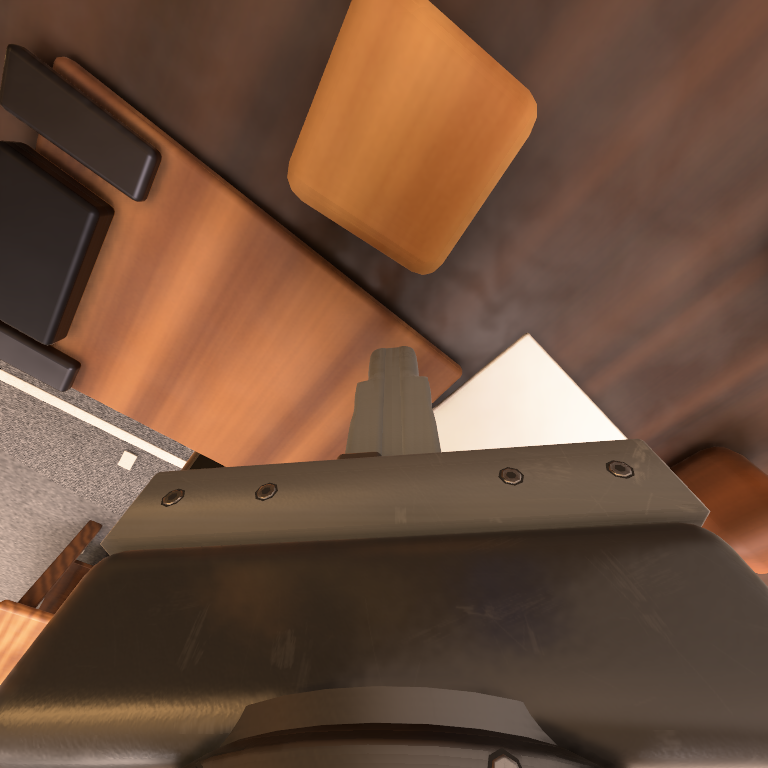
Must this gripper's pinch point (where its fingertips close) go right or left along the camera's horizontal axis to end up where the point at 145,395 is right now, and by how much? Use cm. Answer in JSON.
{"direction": "left", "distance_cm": 15.0}

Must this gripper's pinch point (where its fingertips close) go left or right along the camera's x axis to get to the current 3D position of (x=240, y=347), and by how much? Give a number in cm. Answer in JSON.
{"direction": "left", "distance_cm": 8.4}

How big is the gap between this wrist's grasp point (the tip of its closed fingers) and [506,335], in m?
0.07

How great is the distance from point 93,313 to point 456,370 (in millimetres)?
198

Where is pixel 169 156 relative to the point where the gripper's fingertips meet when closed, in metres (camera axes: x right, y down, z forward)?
(-0.095, -0.087, -0.018)

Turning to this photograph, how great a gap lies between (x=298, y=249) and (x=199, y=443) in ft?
0.48

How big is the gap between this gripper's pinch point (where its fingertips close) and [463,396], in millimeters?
68

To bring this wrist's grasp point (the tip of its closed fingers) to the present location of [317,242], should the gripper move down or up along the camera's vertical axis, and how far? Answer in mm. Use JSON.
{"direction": "up", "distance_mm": 62}

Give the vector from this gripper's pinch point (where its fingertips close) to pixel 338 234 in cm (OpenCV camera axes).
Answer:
(-2.7, -6.5, 0.6)

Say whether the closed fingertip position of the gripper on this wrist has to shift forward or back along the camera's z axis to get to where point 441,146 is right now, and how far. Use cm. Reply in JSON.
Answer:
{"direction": "back", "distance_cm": 6.3}

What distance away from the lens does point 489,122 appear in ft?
0.32

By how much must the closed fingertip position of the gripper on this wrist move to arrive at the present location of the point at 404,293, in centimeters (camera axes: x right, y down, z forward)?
(0.6, -4.0, 2.0)

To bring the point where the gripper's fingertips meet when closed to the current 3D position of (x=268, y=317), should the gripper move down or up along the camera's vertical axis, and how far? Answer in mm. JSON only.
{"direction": "up", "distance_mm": 26}

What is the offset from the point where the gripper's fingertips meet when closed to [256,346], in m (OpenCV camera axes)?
(-0.075, -0.012, 0.027)

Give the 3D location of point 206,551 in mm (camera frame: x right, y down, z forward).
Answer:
(-32, 30, 62)

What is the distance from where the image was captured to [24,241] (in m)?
0.15

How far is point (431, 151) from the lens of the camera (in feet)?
0.33

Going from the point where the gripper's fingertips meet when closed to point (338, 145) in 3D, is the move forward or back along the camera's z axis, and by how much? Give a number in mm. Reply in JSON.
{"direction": "back", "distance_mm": 63}

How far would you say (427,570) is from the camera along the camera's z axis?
5.4 cm

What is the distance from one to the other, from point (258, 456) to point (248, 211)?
0.15 metres
